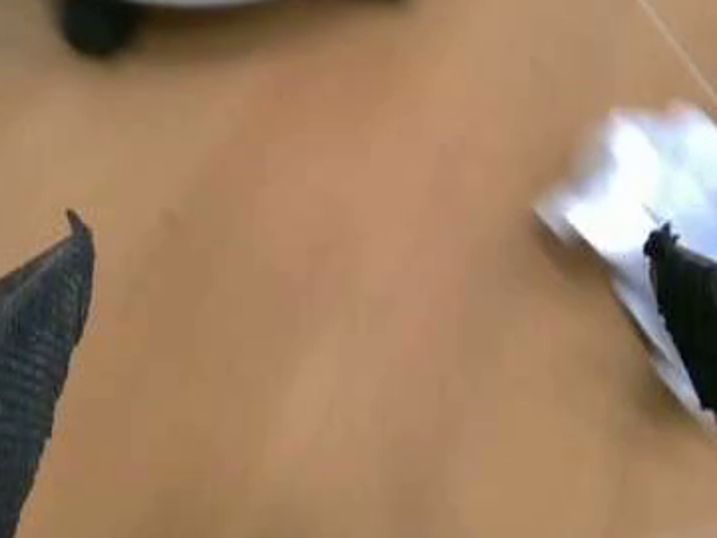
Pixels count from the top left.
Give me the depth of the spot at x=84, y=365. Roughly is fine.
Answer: 0.38m, roughly.
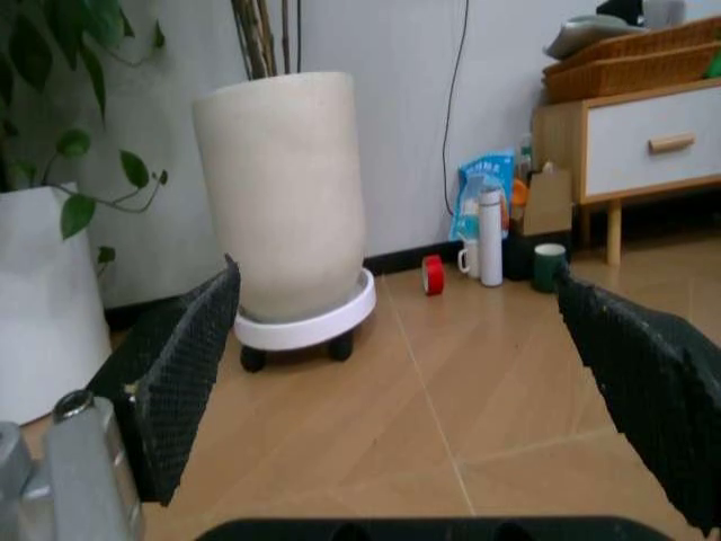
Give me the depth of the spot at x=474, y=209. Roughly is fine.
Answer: 1.24m, roughly.
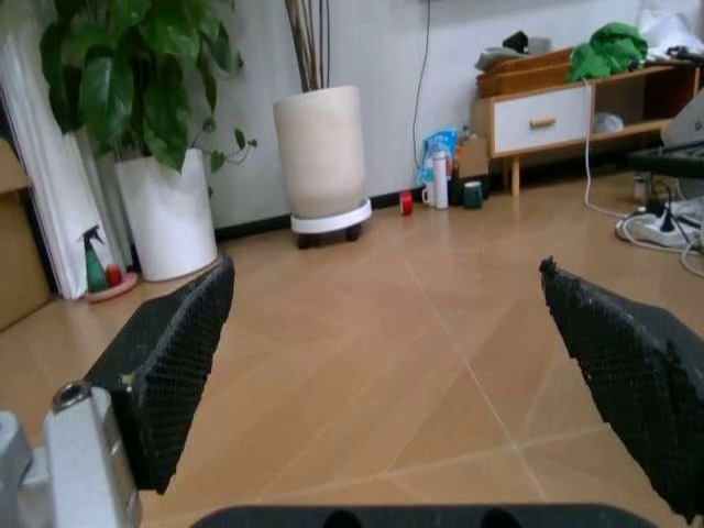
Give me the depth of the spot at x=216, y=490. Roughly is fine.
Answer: 0.59m, roughly.
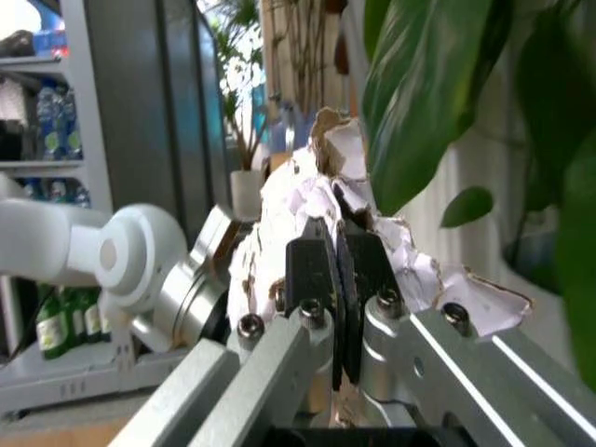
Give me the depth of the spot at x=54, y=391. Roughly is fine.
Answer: 0.94m, roughly.
